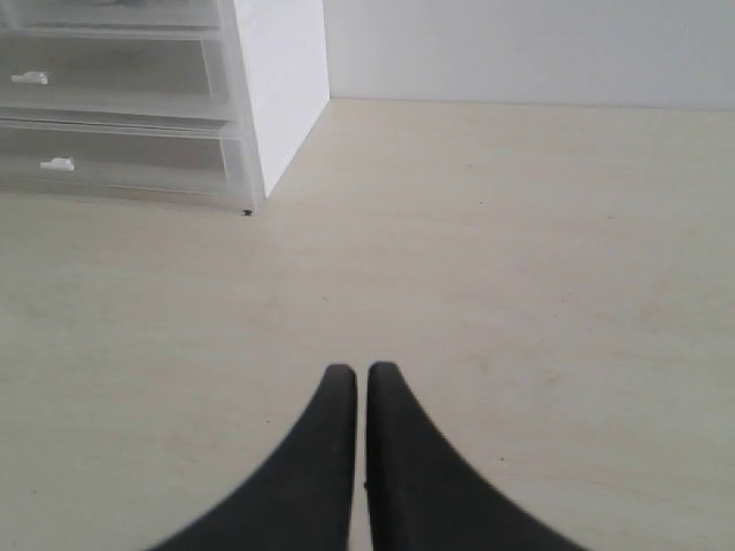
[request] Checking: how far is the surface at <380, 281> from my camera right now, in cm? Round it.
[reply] About 42 cm from the camera.
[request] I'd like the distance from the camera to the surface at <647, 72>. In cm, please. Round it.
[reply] Approximately 62 cm.
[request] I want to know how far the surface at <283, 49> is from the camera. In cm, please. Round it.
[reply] About 52 cm.
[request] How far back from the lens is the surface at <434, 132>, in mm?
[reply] That's 617 mm.
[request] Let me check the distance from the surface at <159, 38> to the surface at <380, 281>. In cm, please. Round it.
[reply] 24 cm or so.
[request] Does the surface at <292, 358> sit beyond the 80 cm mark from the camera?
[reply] Nope.
